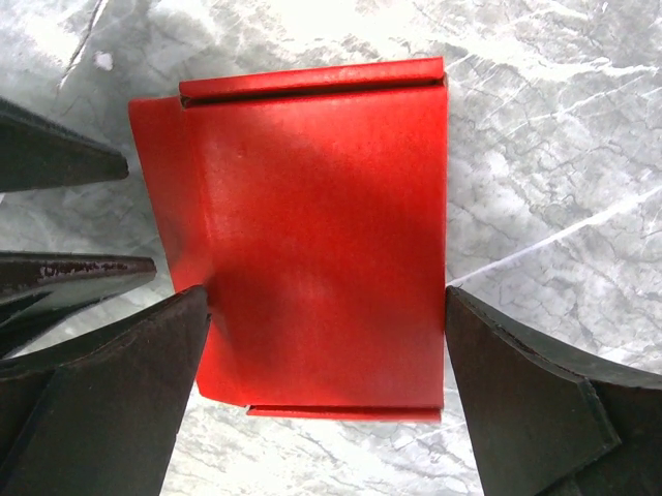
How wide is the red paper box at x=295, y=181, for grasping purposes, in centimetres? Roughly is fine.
10
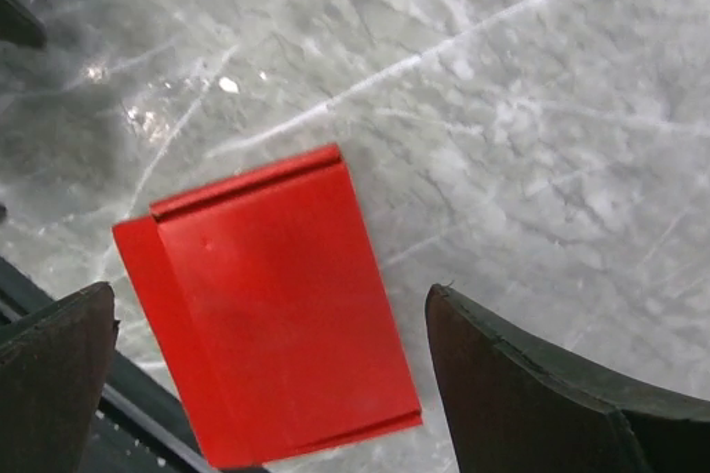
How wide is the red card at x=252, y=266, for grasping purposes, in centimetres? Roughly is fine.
10
